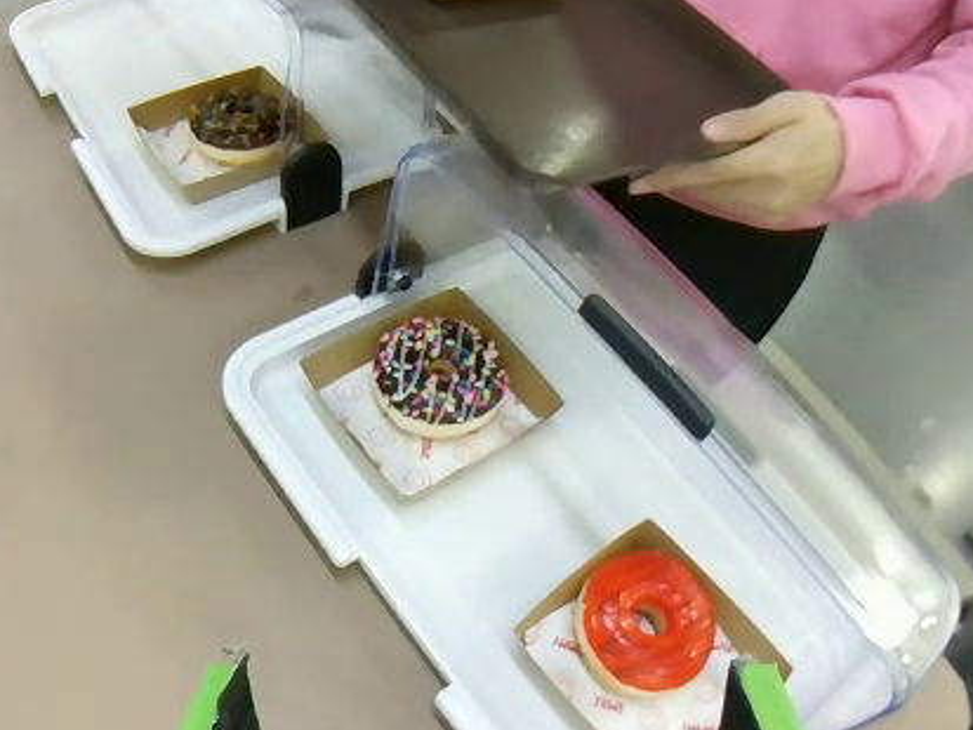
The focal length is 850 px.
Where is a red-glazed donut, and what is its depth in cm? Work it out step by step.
Location: (646, 622)
Opposite edges: (627, 553), (662, 690)
Size in the image = √((662 − 627)² + (690 − 553)²) = 141 px
Physical size ≈ 9.0 cm
Depth = focal length × physical size / size in the image = 850 × 9.0 / 141 = 54.3 cm
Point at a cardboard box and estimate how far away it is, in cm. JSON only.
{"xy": [170, 109], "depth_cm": 71.6}
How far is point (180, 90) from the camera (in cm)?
71.0
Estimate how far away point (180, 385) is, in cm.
59.2
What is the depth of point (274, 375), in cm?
58.8
